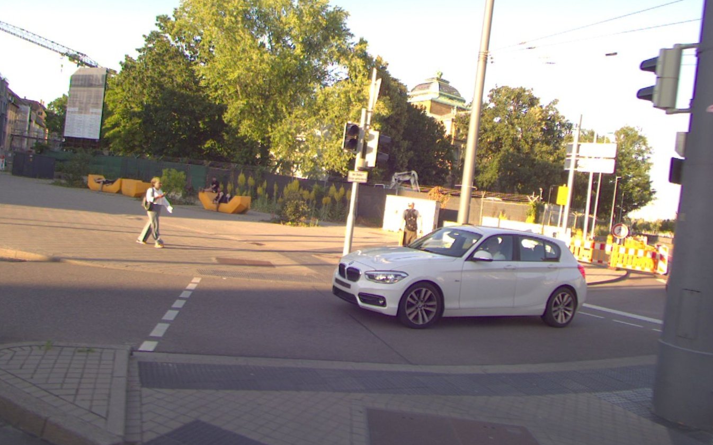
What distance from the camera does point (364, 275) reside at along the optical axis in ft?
24.0

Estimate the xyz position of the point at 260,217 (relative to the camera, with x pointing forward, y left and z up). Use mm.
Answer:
(28458, 5239, 296)

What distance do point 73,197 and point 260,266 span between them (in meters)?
20.7

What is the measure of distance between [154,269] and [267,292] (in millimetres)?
2494

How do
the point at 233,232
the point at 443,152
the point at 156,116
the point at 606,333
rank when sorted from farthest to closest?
the point at 443,152 > the point at 156,116 > the point at 233,232 > the point at 606,333

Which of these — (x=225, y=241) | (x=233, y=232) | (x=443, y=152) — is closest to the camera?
(x=225, y=241)

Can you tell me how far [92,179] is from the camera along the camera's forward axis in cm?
3279

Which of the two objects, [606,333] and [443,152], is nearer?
[606,333]

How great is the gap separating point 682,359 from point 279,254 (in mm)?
11158

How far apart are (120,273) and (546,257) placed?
7.31 meters

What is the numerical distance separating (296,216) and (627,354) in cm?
1929

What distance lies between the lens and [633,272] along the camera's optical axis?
24171mm

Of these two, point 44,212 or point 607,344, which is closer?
point 607,344

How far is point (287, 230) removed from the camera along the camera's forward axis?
72.8 ft

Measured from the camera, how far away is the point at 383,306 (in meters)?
7.07

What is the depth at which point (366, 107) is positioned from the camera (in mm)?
45179

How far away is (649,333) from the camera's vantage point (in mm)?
8881

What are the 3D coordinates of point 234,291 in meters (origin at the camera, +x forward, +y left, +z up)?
(8.57, 2.00, -1.08)

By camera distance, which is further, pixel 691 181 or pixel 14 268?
pixel 14 268

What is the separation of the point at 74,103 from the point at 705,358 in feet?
171

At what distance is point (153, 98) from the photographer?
53.9m

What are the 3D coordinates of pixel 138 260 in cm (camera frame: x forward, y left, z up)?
(1053, 441, -73)

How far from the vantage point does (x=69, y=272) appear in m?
8.68
